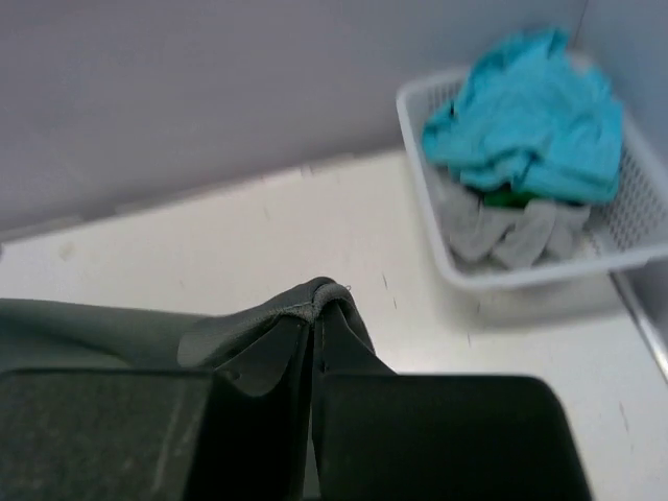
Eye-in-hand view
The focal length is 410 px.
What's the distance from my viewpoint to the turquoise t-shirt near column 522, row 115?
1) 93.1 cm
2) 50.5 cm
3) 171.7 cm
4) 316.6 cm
2
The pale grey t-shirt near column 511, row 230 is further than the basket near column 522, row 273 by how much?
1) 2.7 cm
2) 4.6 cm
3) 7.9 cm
3
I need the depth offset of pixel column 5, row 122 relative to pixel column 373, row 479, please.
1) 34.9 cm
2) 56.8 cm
2
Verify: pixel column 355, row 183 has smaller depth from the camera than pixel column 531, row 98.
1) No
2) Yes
1
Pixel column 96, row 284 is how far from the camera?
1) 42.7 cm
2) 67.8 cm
2
